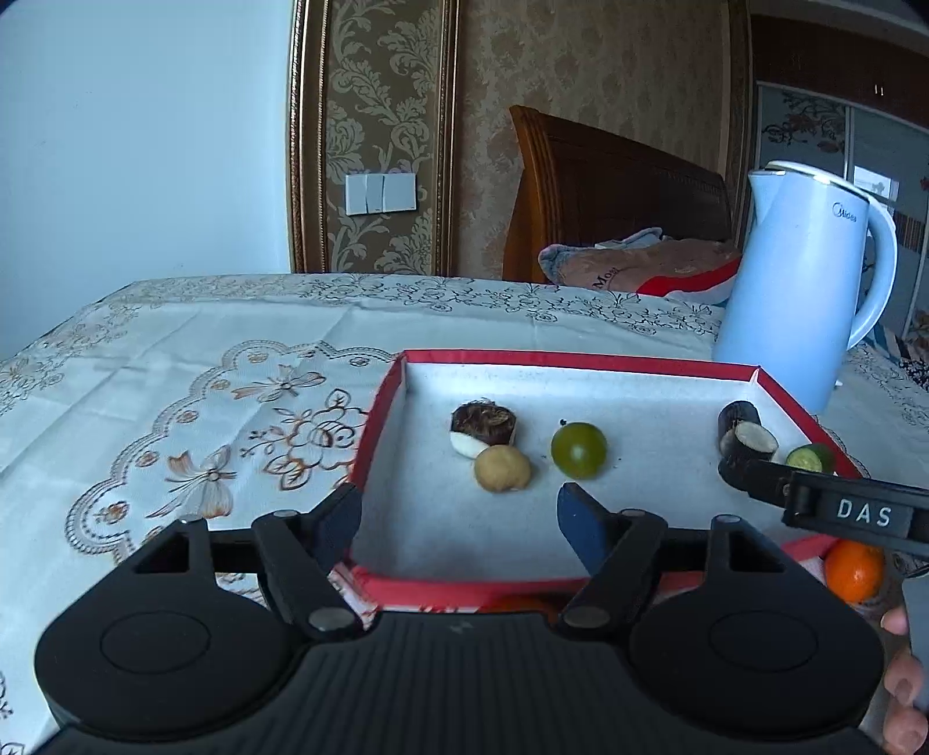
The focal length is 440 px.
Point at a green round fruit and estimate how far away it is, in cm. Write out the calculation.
Pixel: (579, 450)
Edges: (550, 448), (607, 453)
Span in pixels = √((607 − 550)² + (453 − 448)²) = 57 px
True span ≈ 3.4 cm
Distance = focal length × true span ÷ span in pixels = 440 × 3.4 ÷ 57 = 26.2 cm
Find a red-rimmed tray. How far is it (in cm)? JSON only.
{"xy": [381, 401], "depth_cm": 26.3}
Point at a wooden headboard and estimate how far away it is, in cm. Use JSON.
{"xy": [610, 192], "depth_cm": 129.1}
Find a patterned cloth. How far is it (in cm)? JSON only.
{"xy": [204, 378], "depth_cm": 33.9}
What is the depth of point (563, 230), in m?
1.173
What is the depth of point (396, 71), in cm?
77.8
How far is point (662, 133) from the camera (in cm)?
157.4
